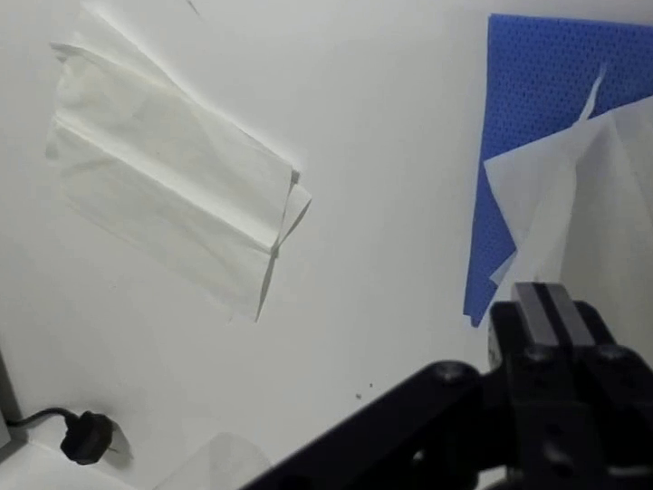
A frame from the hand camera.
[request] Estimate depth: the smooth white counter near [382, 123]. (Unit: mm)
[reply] 363 mm
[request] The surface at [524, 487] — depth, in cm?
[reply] 7.9 cm
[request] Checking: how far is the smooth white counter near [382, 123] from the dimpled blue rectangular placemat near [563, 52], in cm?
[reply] 11.4 cm
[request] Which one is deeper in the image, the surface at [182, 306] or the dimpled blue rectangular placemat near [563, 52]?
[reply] The surface at [182, 306]
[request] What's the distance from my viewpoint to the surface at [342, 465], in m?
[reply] 0.095 m
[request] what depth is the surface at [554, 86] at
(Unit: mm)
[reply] 295 mm
